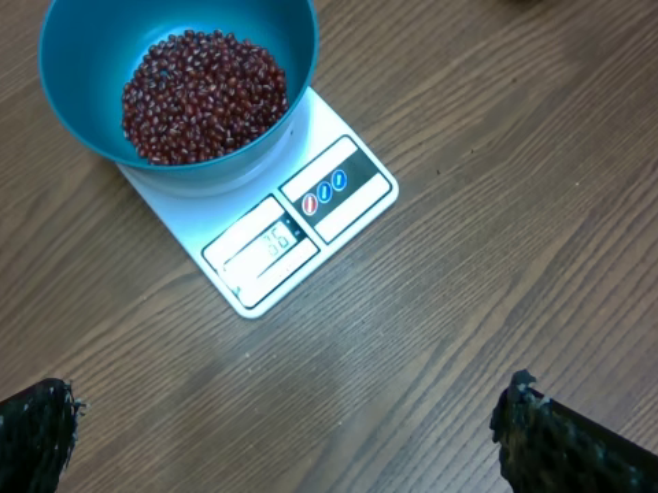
- Need to know if the spot at (617, 78) is further from the camera than the spot at (291, 433).
- yes
- The spot at (332, 200) is how far from the spot at (477, 351)? (in cm) Roughly is fine.
- 15 centimetres
- For this image, determine the depth of the spot at (495, 264). (in cm) Roughly is fine.
- 35 centimetres
